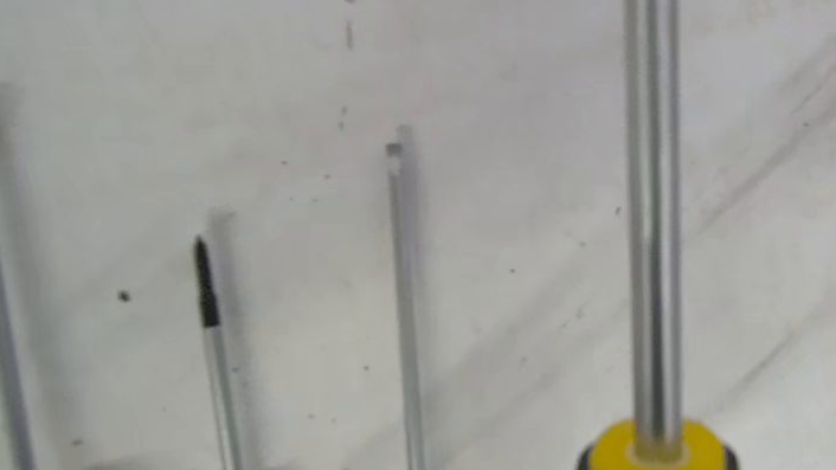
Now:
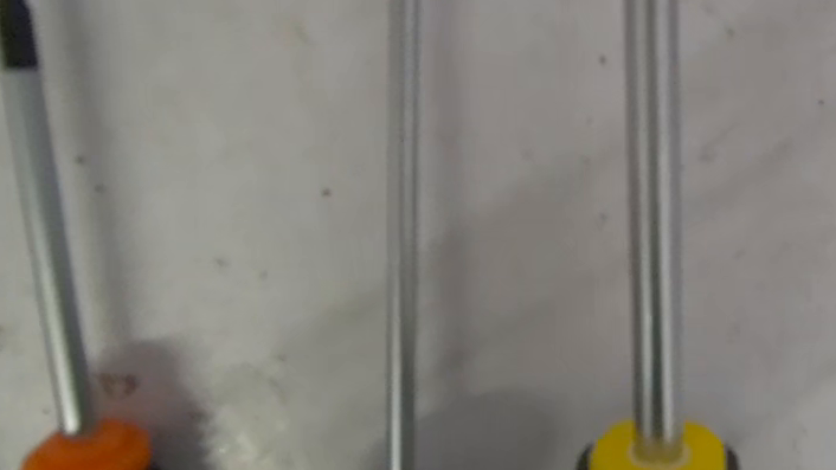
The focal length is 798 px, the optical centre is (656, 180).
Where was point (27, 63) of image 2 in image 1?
[214, 323]
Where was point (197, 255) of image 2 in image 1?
[297, 413]
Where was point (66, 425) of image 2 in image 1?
out of view
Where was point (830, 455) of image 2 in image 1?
out of view
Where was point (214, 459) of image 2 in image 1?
out of view
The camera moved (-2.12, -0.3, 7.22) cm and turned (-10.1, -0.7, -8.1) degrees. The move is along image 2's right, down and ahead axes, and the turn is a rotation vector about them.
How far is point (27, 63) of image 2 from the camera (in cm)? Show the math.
Match in image 1: (214, 323)
Lens distortion: small, but non-square pixels can throw off triangulation
Estimated depth ≈ 7.3 cm
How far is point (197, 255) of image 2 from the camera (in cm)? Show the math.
Match in image 1: (297, 413)
Lens distortion: small, but non-square pixels can throw off triangulation
Estimated depth ≈ 8.4 cm
